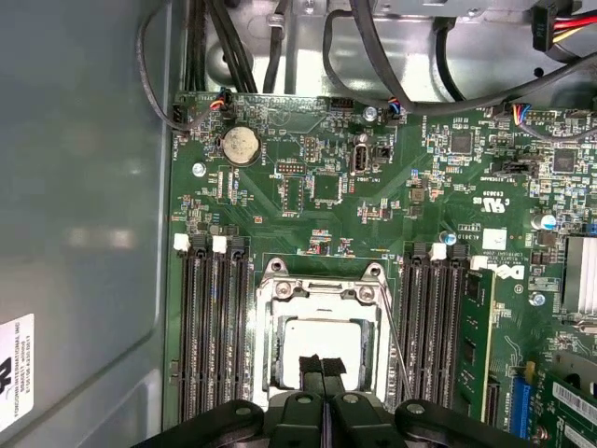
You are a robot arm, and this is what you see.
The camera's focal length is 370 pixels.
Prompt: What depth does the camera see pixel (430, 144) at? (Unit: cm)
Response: Roughly 20.5 cm.

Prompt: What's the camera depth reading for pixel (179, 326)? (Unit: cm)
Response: Roughly 21.2 cm.

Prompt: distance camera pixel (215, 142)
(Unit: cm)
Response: Roughly 20.2 cm.

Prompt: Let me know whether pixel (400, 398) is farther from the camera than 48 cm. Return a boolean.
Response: False

